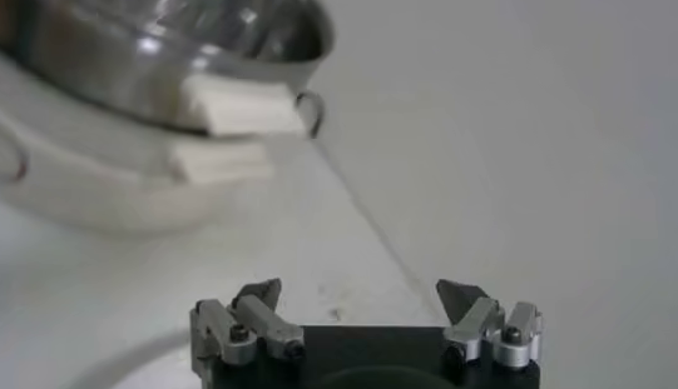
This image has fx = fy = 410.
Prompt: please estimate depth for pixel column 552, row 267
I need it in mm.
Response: about 436 millimeters

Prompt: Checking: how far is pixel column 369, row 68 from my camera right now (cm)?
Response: about 60.3 centimeters

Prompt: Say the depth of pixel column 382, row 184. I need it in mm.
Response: about 591 millimeters

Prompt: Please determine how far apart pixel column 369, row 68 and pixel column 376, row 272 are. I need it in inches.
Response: about 11.8 inches

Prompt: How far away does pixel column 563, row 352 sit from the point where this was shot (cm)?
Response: about 44.2 centimeters

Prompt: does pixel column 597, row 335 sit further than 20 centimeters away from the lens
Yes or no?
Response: yes

